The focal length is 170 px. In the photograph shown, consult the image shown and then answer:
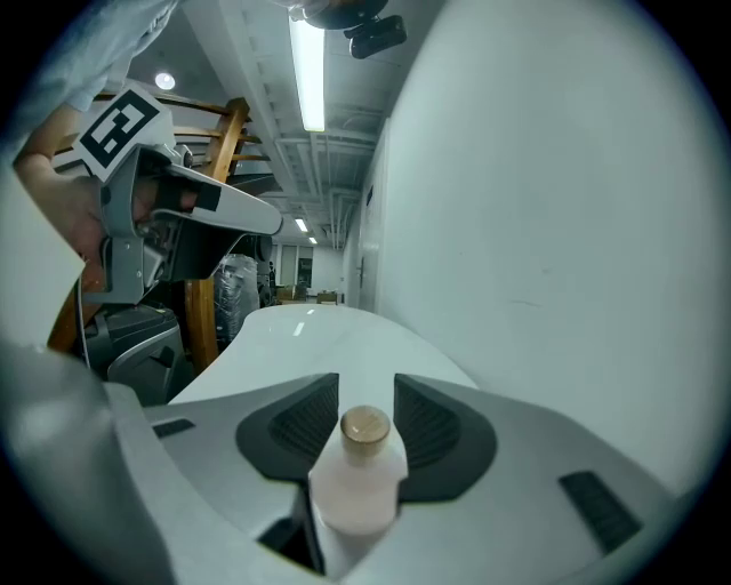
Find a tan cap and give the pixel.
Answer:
(367,425)

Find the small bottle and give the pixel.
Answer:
[356,486]

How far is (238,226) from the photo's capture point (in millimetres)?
139

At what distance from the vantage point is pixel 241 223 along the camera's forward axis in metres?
0.14

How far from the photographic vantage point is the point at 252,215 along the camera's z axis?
0.14m

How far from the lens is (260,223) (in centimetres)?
15.0

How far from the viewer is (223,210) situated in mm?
120
